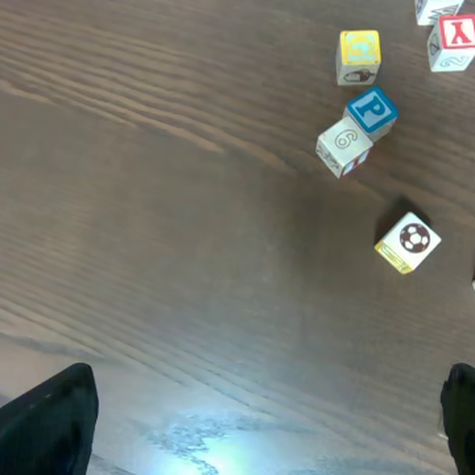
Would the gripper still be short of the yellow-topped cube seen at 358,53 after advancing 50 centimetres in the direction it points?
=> Nope
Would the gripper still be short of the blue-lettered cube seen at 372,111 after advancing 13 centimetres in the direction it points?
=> Yep
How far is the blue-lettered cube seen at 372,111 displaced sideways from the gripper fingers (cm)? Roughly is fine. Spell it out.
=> Right: eight centimetres
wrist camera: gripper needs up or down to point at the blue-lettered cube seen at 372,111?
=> Up
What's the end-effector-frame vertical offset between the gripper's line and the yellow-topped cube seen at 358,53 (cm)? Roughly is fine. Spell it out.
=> Up: six centimetres
